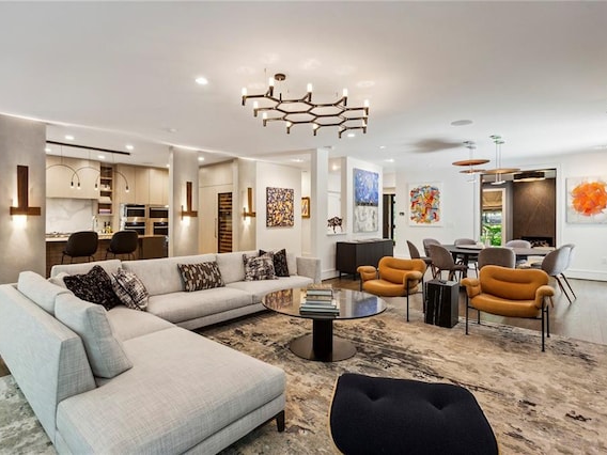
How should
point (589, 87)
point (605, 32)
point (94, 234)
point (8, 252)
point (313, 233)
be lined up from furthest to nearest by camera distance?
point (313, 233) → point (94, 234) → point (8, 252) → point (589, 87) → point (605, 32)

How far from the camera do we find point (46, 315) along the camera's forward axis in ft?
6.34

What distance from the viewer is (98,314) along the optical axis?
177 cm

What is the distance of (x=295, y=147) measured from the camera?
6.78 m

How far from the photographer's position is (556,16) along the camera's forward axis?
237 cm

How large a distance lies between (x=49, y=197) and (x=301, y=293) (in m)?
6.90

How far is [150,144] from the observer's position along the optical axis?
629 cm

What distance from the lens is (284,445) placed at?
1903 millimetres

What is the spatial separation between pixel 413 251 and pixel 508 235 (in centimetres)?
634

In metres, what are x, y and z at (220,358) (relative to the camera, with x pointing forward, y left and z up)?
(2.06, 0.52, -0.82)

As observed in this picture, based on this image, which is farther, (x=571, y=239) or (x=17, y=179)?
(x=571, y=239)

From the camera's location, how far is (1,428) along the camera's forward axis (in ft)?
6.50

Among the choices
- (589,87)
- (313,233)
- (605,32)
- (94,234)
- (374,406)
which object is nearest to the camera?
(374,406)

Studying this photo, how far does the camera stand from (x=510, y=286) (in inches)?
151

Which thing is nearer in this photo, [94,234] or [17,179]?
[17,179]

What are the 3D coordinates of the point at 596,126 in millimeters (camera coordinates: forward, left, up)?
(5251, -4440, 1533)

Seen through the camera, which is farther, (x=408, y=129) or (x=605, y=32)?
(x=408, y=129)

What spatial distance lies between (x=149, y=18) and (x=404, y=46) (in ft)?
6.44

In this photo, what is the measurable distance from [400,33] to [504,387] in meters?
2.82

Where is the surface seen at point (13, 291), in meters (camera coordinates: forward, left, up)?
(2.49, 2.25, -0.49)

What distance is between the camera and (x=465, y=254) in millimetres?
6027

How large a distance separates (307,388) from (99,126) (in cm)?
484

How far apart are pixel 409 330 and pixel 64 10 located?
13.9 feet
